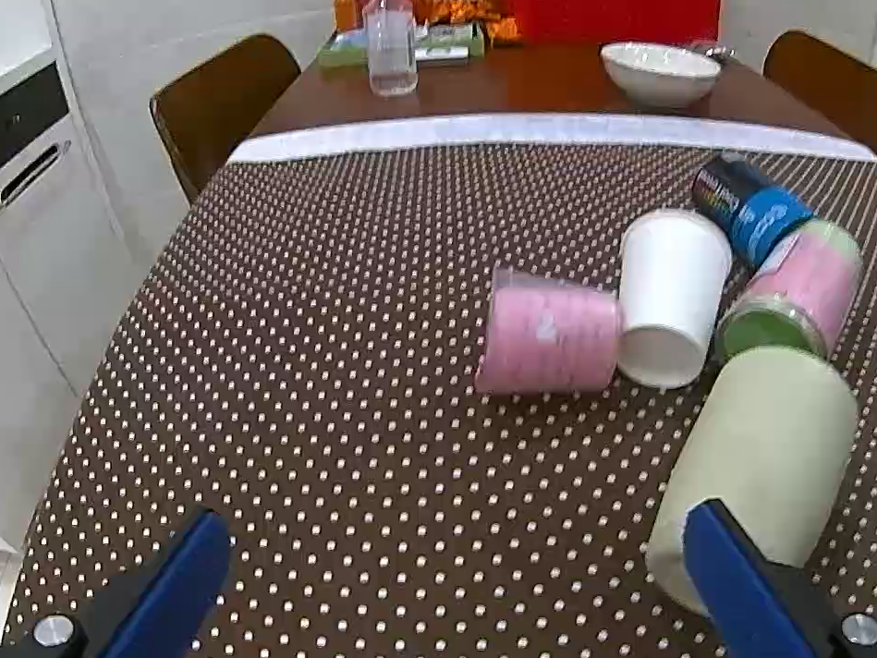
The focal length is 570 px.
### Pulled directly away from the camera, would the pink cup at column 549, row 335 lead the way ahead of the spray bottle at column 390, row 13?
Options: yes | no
no

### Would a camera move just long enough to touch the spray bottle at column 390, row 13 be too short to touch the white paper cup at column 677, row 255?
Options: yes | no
no

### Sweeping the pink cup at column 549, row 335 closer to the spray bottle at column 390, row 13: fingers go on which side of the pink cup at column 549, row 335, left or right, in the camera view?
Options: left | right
right

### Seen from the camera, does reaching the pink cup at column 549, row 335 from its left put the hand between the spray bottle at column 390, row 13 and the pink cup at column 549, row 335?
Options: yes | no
yes

